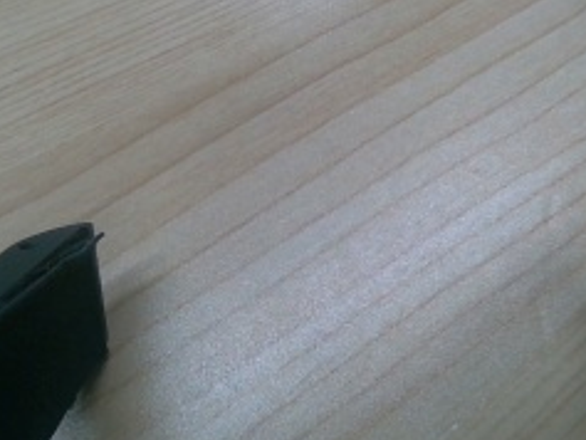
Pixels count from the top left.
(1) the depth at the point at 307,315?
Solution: 0.10m.
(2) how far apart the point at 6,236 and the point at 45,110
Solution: 0.03m.
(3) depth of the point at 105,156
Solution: 0.11m.
